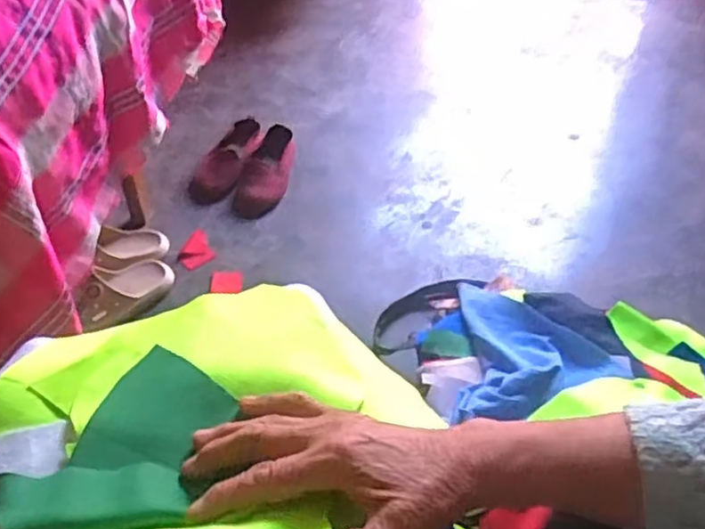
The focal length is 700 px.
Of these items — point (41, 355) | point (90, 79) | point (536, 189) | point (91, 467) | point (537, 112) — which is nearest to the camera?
point (91, 467)

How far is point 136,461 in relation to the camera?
1.301ft

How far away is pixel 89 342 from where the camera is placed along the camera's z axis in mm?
496

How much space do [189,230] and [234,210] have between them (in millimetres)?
99

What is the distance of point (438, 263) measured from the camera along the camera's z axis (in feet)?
4.106

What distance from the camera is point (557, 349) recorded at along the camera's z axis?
979 millimetres

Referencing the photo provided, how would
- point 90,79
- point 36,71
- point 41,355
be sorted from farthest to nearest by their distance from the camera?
1. point 90,79
2. point 36,71
3. point 41,355

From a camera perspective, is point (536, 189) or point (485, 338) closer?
point (485, 338)

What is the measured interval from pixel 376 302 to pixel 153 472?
0.793 meters

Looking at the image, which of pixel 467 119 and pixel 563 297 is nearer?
pixel 563 297

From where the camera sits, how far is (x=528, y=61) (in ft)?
5.630

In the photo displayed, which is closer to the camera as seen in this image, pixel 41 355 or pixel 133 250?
pixel 41 355

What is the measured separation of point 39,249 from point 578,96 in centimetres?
131.8

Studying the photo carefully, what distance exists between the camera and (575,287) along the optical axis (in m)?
1.208

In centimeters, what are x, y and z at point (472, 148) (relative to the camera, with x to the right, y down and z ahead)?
(24.9, -24.7, 151.7)

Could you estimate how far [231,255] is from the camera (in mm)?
1256

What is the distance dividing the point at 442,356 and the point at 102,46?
0.608 m

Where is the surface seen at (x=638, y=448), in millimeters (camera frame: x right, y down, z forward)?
(145, 94, 385)

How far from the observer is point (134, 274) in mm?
1131

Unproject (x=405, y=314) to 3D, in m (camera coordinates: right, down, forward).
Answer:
(0.081, 0.080, 1.139)

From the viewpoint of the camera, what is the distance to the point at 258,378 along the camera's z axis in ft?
1.469

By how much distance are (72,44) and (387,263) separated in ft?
2.281

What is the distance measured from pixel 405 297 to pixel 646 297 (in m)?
0.390
